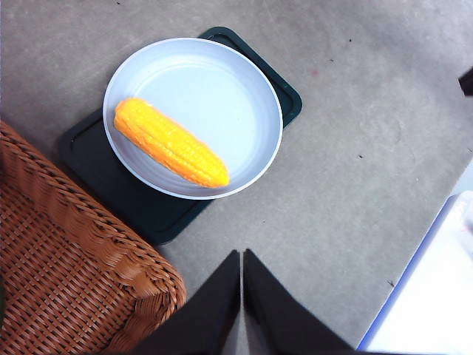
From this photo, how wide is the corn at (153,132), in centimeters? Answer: About 4 cm.
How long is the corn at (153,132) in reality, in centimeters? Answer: around 14 cm
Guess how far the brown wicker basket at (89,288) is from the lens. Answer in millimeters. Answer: It's about 324 mm away.
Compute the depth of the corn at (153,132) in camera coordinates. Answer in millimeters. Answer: I'd estimate 343 mm.
